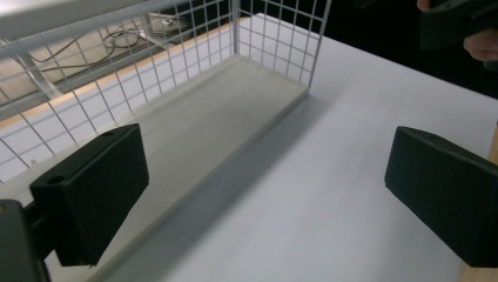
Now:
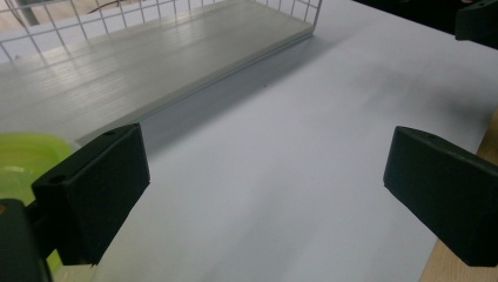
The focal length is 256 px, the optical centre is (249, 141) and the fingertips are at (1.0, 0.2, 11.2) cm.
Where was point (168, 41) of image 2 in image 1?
[173, 125]
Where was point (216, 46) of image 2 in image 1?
[220, 126]
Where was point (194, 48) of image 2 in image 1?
[199, 132]
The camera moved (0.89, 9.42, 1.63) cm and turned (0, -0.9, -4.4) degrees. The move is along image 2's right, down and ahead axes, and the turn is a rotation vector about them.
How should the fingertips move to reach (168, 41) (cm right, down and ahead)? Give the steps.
Same point in image 1: (173, 125)
Lens distortion: small
Corrected for the turn = (173, 125) rotated by (0, 0.9, 4.4) degrees = (179, 119)
Parallax in y = 119 - 41 = 78 px
Pixels from centre = 119 - 141 = -22 px
Depth = (focal length * move down - pixels from centre * move ahead) / parallax = (256 * 9.42 - (-22) * 1.63) / 78 = (2411.52 - (-35.86)) / 78 = 2447.38 / 78 = 31.4 cm
Right of the camera = (x - centre x) * depth / focal length = (168 - 249) * 31.4 / 256 = -9.9 cm
Down from the camera = (y - centre y) * depth / focal length = (41 - 141) * 31.4 / 256 = -12.3 cm
Offset = (right, down, depth) - fingertips = (-9.9, -12.3, 31.4) - (1.0, 0.2, 11.2) = (-10.9, -12.5, 20.2) cm
Between the fingers? no
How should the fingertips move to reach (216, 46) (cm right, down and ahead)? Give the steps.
Same point in image 1: (220, 126)
Lens distortion: small
Corrected for the turn = (220, 126) rotated by (0, 0.9, 4.4) degrees = (225, 124)
Parallax in y = 124 - 46 = 78 px
Pixels from centre = 124 - 141 = -17 px
Depth = (focal length * move down - pixels from centre * move ahead) / parallax = (256 * 9.42 - (-17) * 1.63) / 78 = (2411.52 - (-27.71)) / 78 = 2439.23 / 78 = 31.3 cm
Right of the camera = (x - centre x) * depth / focal length = (216 - 249) * 31.3 / 256 = -4.0 cm
Down from the camera = (y - centre y) * depth / focal length = (46 - 141) * 31.3 / 256 = -11.6 cm
Offset = (right, down, depth) - fingertips = (-4.0, -11.6, 31.3) - (1.0, 0.2, 11.2) = (-5.0, -11.8, 20.1) cm
Between the fingers? no
